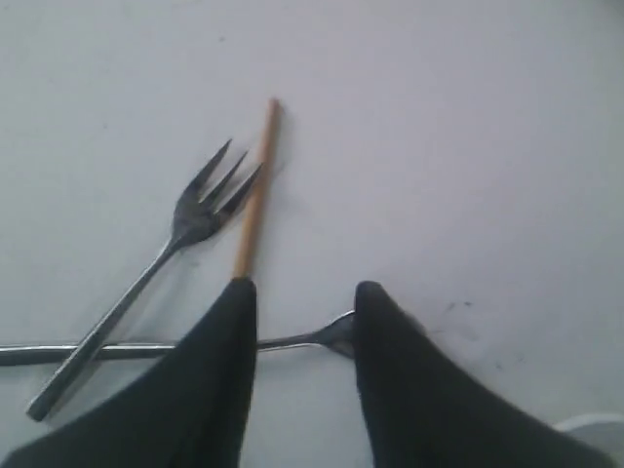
the crossed chopstick at <256, 185> depth value: 22.4 cm
measured distance the crossed chopstick at <256, 185> to point <466, 289>: 11.1 cm
point <46, 362> ↔ point <603, 118> distance: 28.8 cm
measured depth of point <130, 81>: 22.5 cm
viewer distance to point <46, 362>: 22.7 cm
distance camera to point <603, 118>: 23.2 cm
distance camera to point <310, 380>: 22.6 cm
point <574, 228> distance from lens: 23.2 cm
